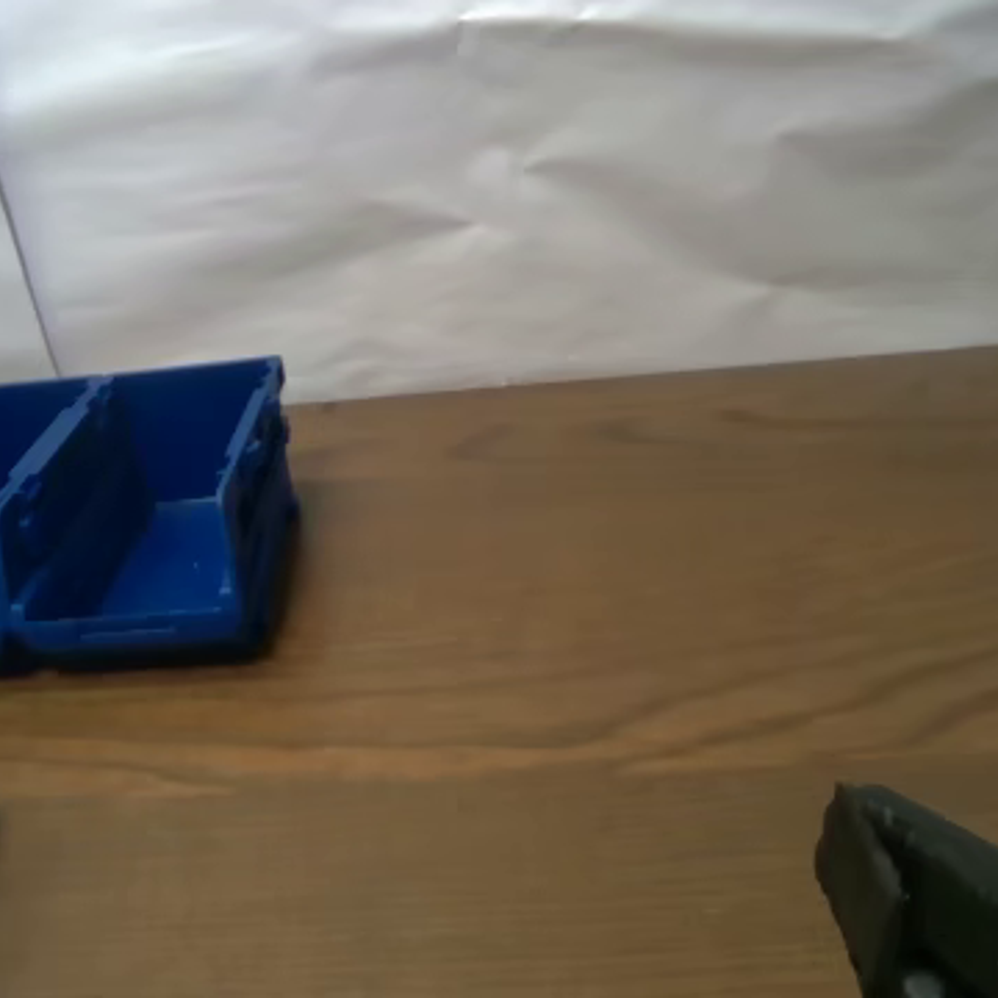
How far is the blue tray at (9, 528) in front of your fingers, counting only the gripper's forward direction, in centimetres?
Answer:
24.9 cm.
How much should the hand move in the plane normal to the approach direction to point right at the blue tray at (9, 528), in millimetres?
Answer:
169 mm to the left, 111 mm down.
